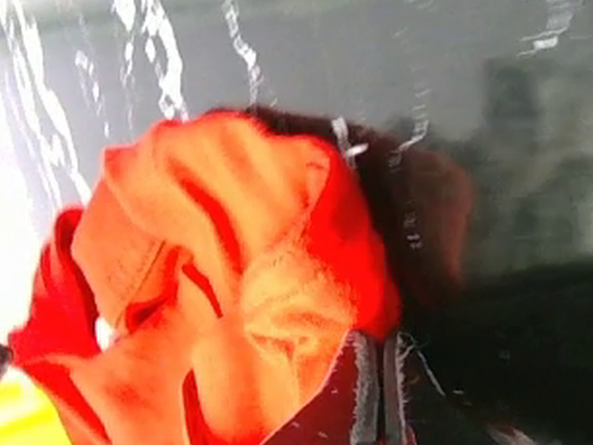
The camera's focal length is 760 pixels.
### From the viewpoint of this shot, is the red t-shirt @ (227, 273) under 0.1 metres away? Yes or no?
no

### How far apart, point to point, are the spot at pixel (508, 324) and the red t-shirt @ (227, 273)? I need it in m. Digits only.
0.070

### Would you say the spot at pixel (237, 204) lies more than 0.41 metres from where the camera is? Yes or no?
no

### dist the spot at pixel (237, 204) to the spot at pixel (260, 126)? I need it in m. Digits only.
0.017

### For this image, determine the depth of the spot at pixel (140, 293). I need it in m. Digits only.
0.206

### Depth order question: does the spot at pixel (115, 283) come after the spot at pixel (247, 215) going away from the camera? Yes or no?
yes

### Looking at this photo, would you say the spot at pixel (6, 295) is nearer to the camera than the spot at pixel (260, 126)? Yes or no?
no

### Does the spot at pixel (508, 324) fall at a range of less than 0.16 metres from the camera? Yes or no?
yes

